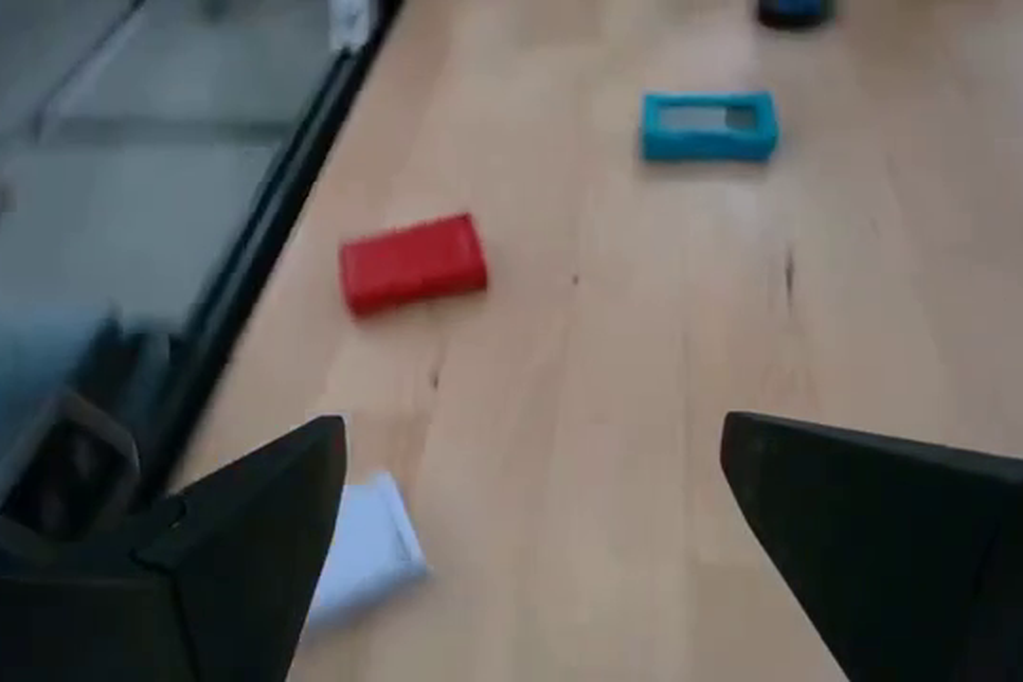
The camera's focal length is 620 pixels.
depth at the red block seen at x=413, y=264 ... 262 millimeters
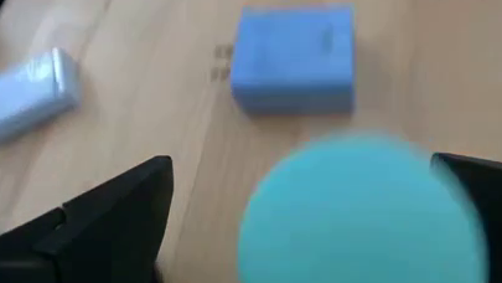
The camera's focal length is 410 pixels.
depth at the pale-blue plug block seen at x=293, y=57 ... 181 millimeters
